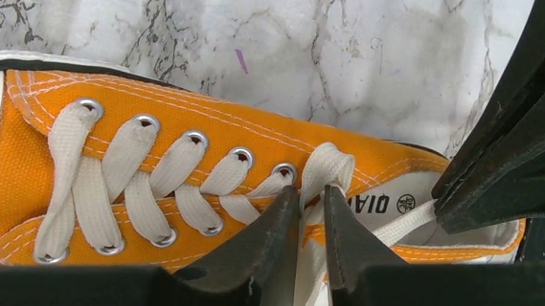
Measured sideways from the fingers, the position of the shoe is 6.6 centimeters left.
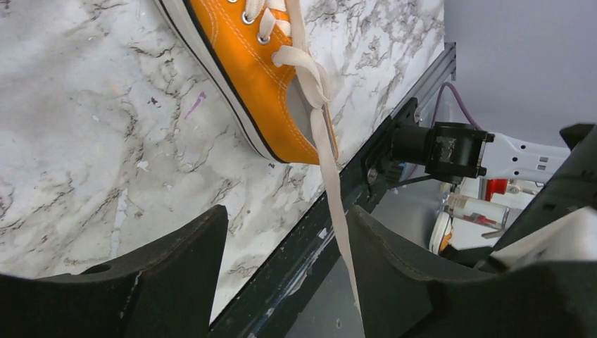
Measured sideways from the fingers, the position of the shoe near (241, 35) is 3.4 centimeters left.
